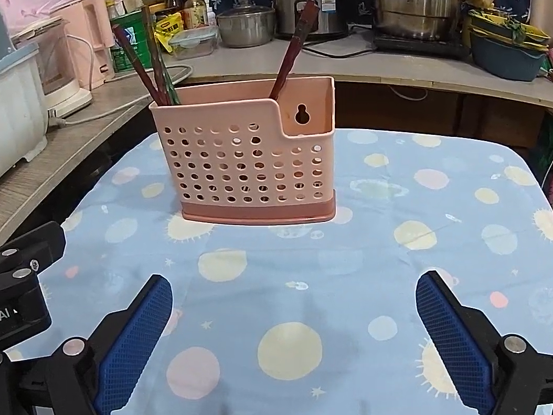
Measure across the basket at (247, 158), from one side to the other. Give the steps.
Real span ≈ 15.9 cm
Edge pixels: (241, 81), (248, 224)
Span in pixels = √((248 - 241)² + (224 - 81)²) = 143 px
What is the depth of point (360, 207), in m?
0.375
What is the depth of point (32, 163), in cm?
40.8
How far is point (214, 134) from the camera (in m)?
0.304
